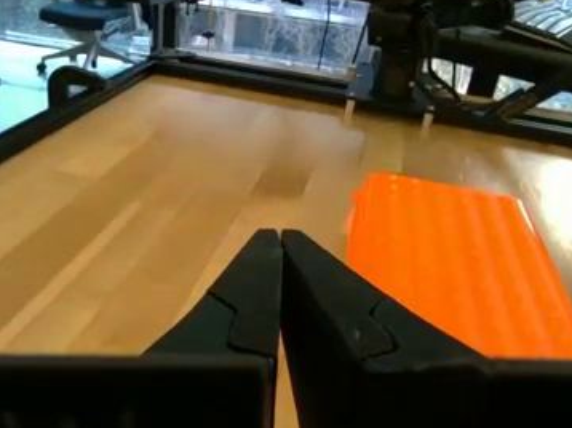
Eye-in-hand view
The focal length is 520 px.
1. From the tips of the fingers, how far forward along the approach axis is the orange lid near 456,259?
18.4 cm
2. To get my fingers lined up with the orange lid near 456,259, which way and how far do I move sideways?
right by 12.6 cm
